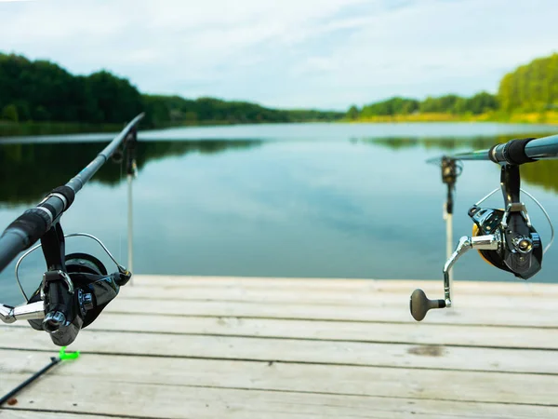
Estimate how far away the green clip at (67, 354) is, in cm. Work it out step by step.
Edge pixels: (58, 354), (79, 353)
True size ≈ 8.0 cm
Size in the image = sqrt((79 - 58)^2 + (354 - 353)^2) = 21 px
Focal length ≈ 570 px
Distance = focal length * true size / size in the image = 570 * 8.0 / 21 = 217.1 cm
